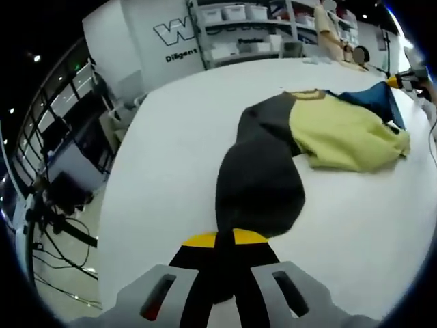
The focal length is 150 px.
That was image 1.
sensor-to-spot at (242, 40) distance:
1.88 m
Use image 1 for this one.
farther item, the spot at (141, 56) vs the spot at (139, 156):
the spot at (141, 56)
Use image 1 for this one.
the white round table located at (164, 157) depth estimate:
0.25 m
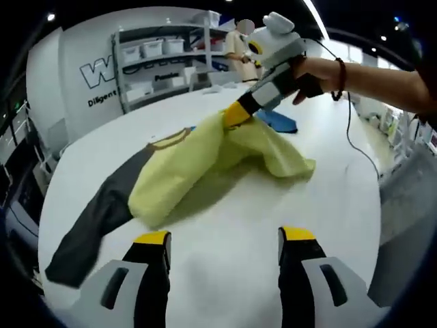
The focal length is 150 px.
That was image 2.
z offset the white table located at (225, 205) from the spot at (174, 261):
0.06 m
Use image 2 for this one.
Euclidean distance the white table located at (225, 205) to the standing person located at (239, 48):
1.78 m
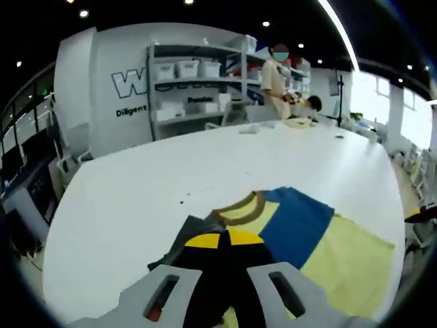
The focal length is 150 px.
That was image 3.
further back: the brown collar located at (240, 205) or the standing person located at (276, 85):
the standing person
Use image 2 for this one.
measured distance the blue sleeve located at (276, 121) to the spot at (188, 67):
2.28 m
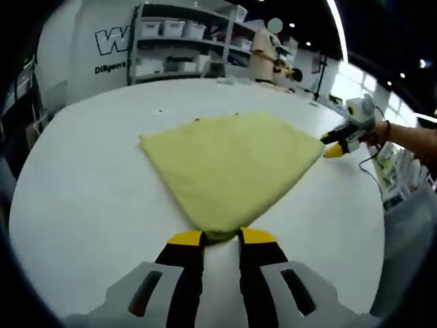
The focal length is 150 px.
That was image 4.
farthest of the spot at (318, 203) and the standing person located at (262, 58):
the standing person located at (262, 58)
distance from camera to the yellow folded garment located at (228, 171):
0.19 m
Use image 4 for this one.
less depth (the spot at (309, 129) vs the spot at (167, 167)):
the spot at (167, 167)
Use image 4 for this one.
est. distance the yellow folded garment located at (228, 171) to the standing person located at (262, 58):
1.62 m
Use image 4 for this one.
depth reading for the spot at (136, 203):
0.14 m
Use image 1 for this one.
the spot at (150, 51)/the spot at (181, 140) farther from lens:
the spot at (150, 51)
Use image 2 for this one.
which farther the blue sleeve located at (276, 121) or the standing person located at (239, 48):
the standing person
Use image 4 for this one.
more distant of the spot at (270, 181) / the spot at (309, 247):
the spot at (270, 181)
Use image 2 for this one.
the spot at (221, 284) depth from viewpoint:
0.11 m
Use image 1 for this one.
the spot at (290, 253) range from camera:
0.11 m
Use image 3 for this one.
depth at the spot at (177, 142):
0.77 m
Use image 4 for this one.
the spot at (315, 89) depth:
1.55 m
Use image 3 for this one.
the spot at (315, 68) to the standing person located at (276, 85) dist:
4.98 m
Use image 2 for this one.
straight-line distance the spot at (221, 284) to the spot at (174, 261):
0.06 m
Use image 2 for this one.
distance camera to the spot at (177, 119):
0.51 m
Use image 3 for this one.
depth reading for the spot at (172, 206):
0.33 m
